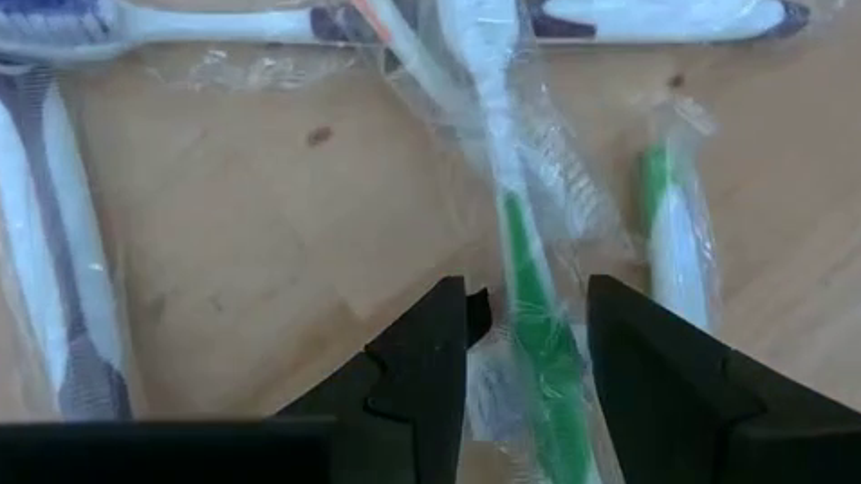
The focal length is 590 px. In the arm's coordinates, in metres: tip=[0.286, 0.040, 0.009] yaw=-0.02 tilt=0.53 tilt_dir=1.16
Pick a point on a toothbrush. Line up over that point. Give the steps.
Toothbrush: at (37, 161)
Going straight down, the gripper lands at: (517, 295)
Gap right in the picture: about -0.092 m
Gap up in the picture: about 0.026 m
Picture right, in the arm's axes = (cos(yaw), sin(yaw)) = (cos(-0.02), sin(-0.02)) = (1.000, -0.020)
Picture up, in the arm's axes = (-sin(yaw), cos(yaw)) = (0.020, 1.000)
Move = gap right * picture right + gap up * picture up = -0.092 * (1.000, -0.020) + 0.026 * (0.020, 1.000) = (-0.091, 0.028) m
Target = tip + move = (0.286, 0.040) + (-0.091, 0.028) = (0.195, 0.068) m
Length of the move = sqrt((-0.091)^2 + 0.028^2) = 0.095 m
Lined up to begin with (within 0.02 m)? 0.095 >= 0.02, so no
